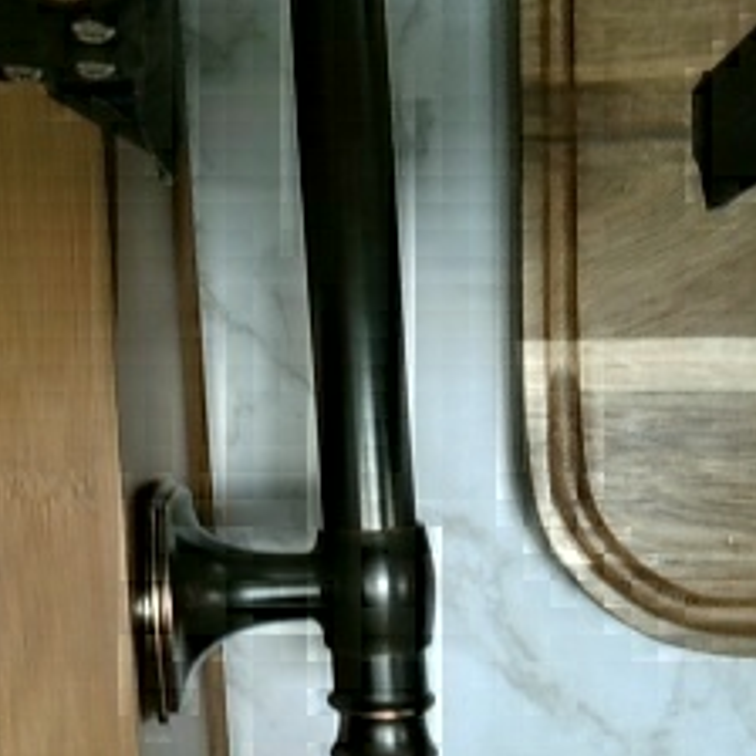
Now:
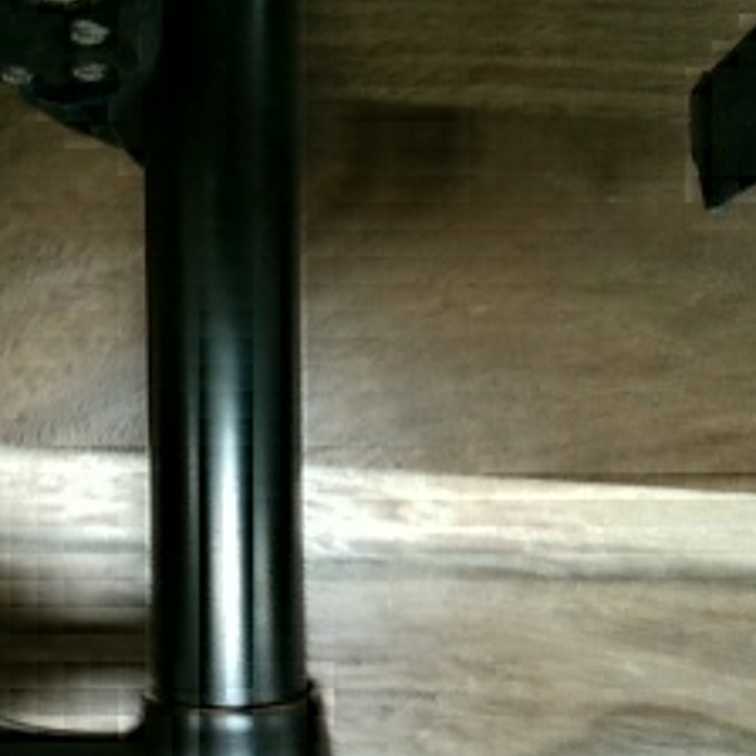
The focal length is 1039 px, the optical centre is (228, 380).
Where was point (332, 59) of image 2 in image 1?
out of view
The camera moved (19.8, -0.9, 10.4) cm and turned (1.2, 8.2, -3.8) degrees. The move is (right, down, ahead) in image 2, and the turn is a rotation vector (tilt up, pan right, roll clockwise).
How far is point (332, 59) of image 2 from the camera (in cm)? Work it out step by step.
Match in image 1: out of view, so can't triangulate
Estimated depth ≈ 20.7 cm
